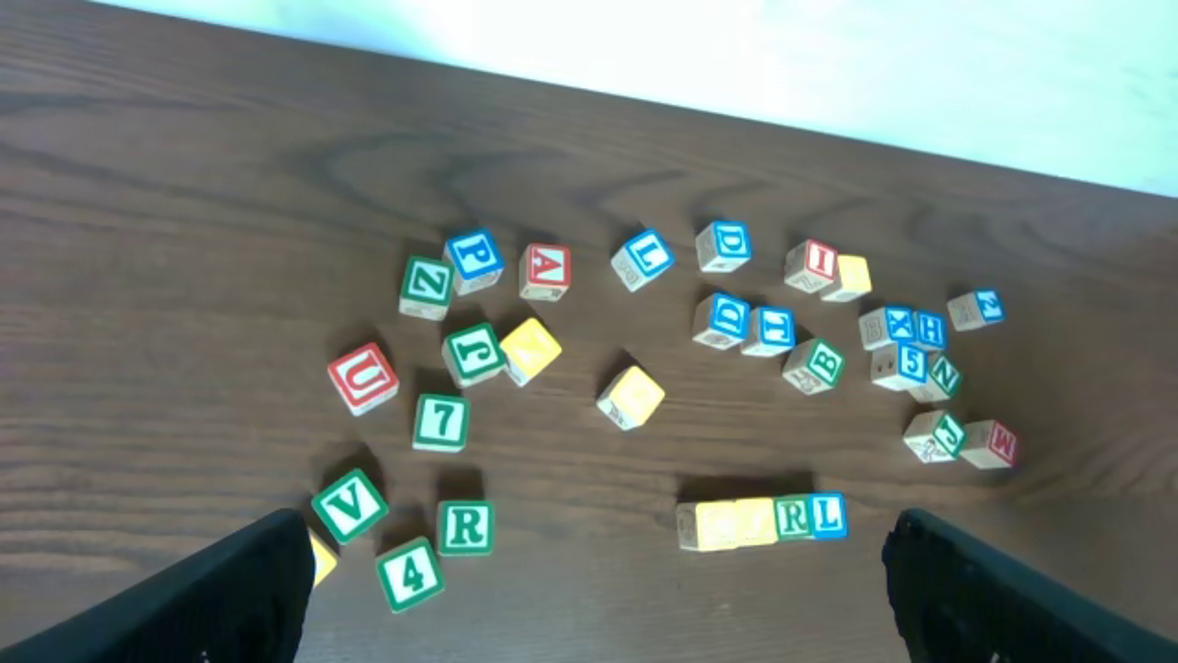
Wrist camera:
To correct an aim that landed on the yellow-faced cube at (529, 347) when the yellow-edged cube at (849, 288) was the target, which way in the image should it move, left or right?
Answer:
Right
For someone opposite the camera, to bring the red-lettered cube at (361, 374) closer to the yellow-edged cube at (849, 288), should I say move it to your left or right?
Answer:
Left
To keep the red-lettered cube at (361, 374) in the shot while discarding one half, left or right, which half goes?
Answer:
Right
